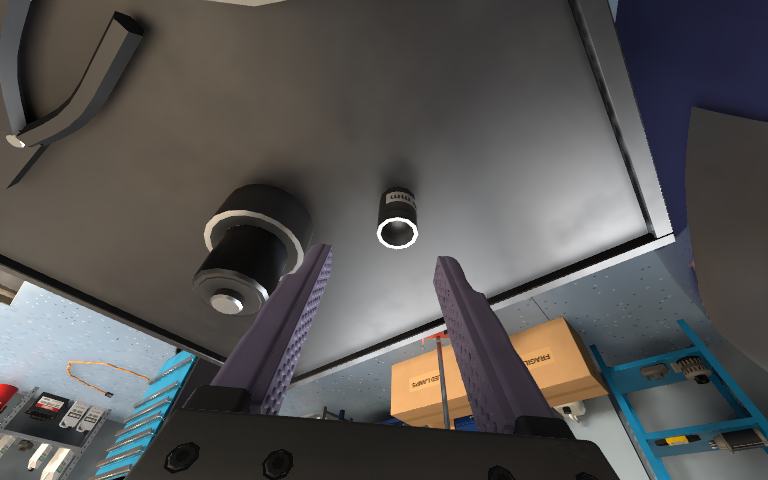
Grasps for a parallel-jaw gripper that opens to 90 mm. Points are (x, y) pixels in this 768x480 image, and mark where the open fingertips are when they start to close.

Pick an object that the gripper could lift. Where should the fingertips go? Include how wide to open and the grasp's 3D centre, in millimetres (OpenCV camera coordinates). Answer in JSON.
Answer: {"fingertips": [[364, 208], [431, 208]], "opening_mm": 49, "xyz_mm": [10, -23, 224]}

